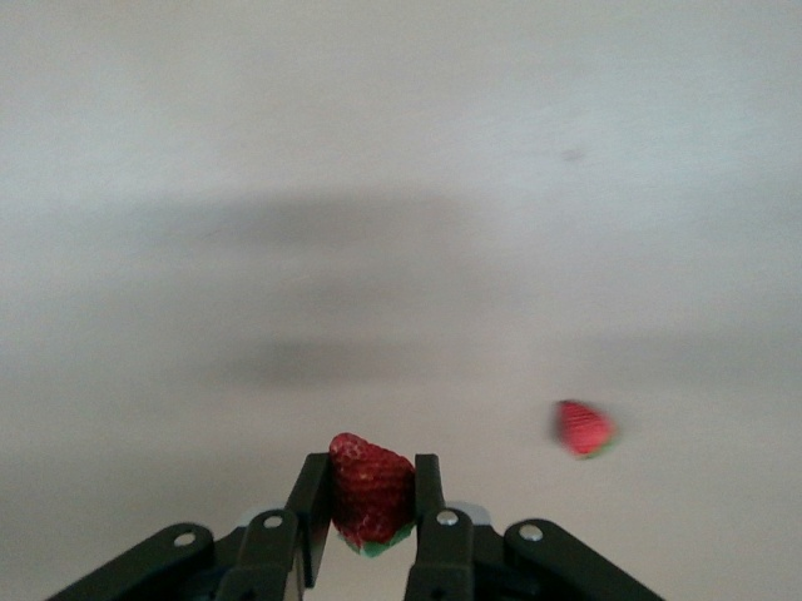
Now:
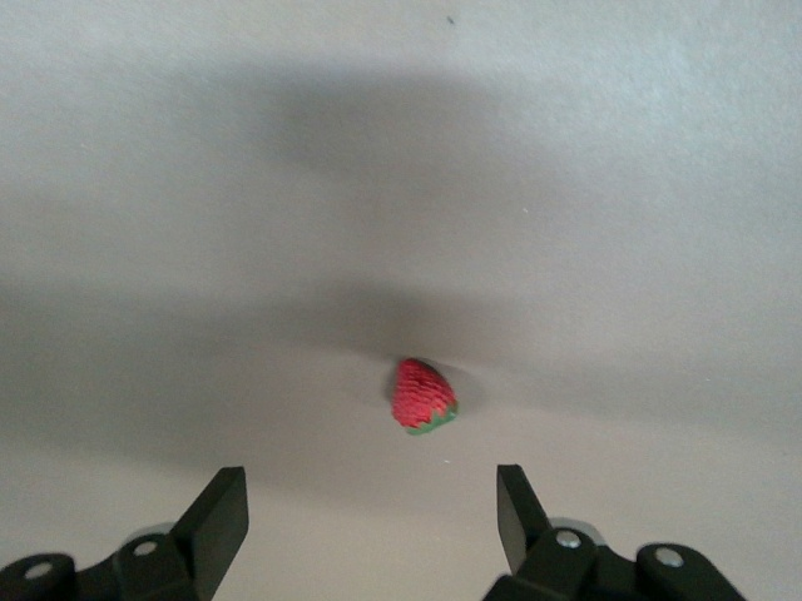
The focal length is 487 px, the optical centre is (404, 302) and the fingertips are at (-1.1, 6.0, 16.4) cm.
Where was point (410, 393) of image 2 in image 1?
[575, 427]
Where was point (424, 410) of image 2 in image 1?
[589, 438]
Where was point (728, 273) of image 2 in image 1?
out of view
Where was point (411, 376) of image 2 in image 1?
[571, 414]
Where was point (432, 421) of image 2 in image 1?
[598, 446]
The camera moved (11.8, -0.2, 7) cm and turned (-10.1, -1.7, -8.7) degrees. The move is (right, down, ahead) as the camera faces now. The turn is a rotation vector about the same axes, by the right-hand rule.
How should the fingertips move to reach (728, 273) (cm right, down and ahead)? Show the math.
Match in image 1: out of view, so can't triangulate
Depth ≈ 20.9 cm
Right of the camera ≈ 14.1 cm
Down from the camera ≈ -1.3 cm
From the fingertips = (right, down, depth) - fingertips = (14.1, -1.3, 20.9) - (-1.1, 6.0, 16.4) = (15.2, -7.3, 4.5) cm
Between the fingers? no
